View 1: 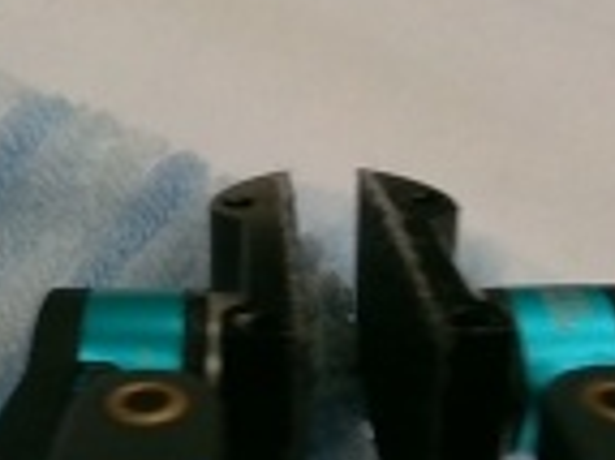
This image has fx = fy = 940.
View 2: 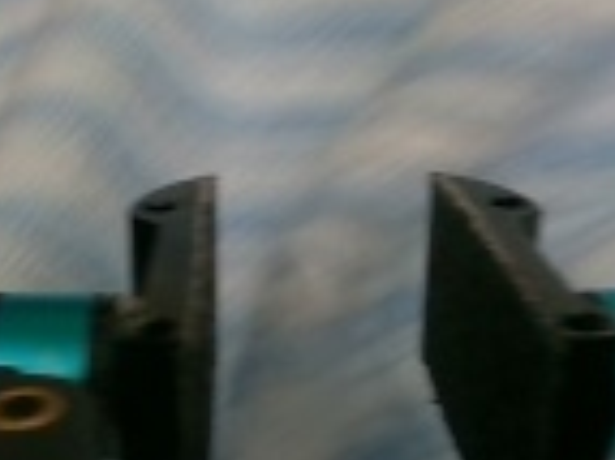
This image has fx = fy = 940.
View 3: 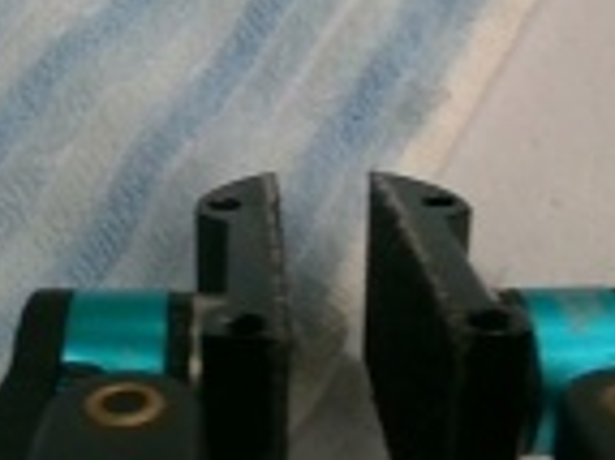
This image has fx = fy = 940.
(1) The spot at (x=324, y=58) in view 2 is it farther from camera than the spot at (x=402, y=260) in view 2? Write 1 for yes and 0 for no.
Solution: 1
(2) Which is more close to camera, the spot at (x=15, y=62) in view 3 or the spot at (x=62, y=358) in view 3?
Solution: The spot at (x=62, y=358) in view 3.
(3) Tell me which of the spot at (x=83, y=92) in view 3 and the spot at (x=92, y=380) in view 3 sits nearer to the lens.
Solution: The spot at (x=92, y=380) in view 3.
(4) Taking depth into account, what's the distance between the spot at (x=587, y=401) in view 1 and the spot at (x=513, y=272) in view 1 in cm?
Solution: 9.7 cm.
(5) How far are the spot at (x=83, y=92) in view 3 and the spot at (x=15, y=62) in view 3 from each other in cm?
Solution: 1.1 cm.
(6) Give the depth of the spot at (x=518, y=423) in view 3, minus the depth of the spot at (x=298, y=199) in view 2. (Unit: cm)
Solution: -7.1 cm.
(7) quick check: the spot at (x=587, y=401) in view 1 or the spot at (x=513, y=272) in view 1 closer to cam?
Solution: The spot at (x=587, y=401) in view 1.
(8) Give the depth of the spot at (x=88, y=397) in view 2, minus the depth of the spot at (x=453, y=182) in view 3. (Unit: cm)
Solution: -5.6 cm.
